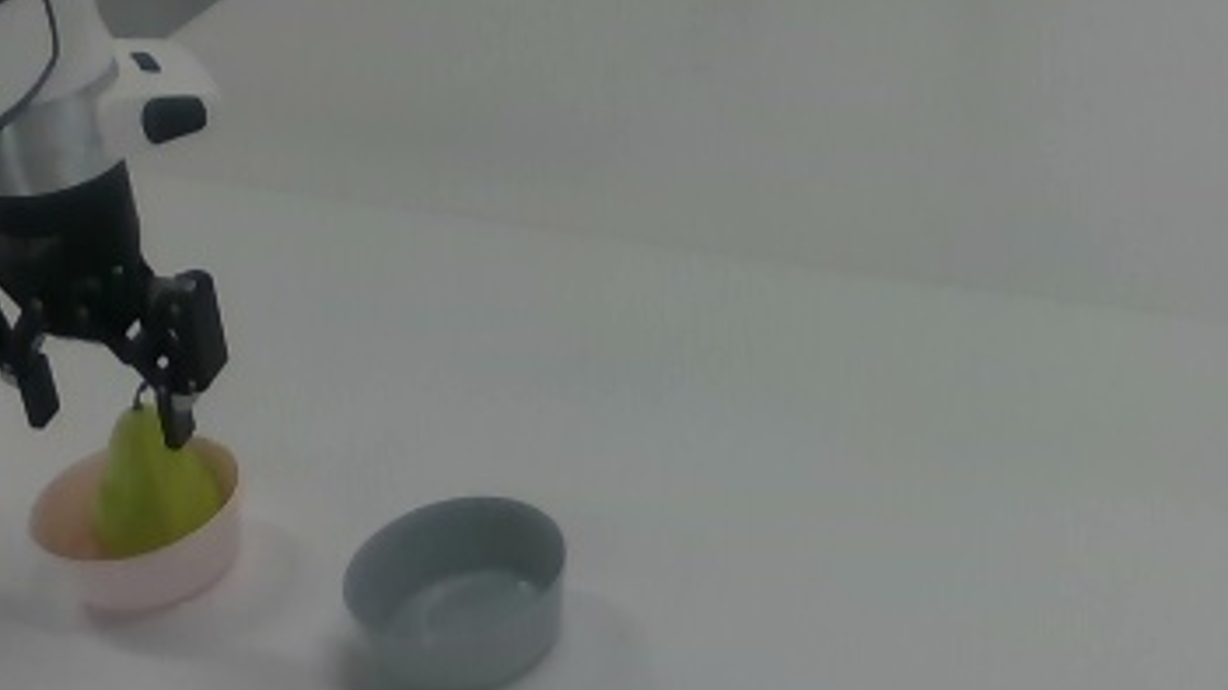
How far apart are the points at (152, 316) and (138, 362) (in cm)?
2.8
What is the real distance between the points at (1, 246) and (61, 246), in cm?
3.1
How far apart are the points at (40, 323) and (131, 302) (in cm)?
5.6
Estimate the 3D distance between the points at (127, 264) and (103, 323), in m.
0.04
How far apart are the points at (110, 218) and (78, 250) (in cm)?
2.2
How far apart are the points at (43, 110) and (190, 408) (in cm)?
19.9
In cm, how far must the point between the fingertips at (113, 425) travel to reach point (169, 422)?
4.8
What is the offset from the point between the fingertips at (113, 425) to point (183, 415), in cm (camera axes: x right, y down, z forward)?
4.4, -0.6, -2.9
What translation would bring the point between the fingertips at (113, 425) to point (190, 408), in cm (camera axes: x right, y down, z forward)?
4.7, -1.0, -2.6
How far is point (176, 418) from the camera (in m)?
1.12
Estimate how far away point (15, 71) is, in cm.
91.7
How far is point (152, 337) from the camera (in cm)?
109.5
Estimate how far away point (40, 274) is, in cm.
104.0
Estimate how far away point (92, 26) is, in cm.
99.8
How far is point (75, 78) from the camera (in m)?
0.99
